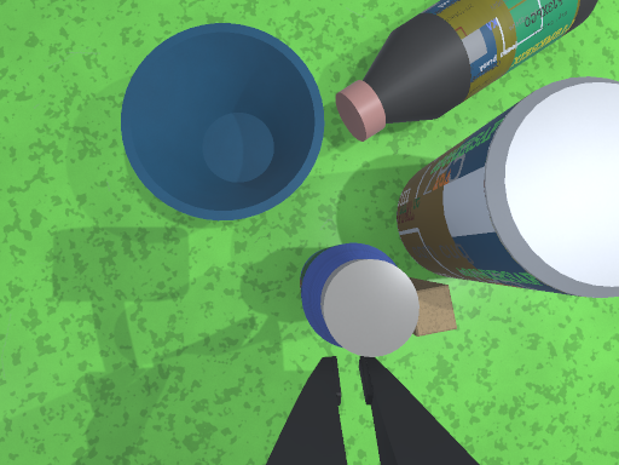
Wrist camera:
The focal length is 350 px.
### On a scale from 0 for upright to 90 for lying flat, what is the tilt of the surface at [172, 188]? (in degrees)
29°.

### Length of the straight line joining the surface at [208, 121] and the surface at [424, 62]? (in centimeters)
12.5 centimetres.

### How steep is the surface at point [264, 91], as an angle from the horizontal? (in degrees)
62°.

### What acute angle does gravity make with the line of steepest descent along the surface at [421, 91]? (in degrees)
46°.

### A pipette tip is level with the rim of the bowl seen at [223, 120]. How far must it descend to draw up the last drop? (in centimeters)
4.3 centimetres.

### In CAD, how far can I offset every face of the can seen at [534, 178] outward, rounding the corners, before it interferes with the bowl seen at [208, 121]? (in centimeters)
5.5 centimetres.

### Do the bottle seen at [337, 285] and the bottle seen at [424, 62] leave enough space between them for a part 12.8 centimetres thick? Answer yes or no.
No.

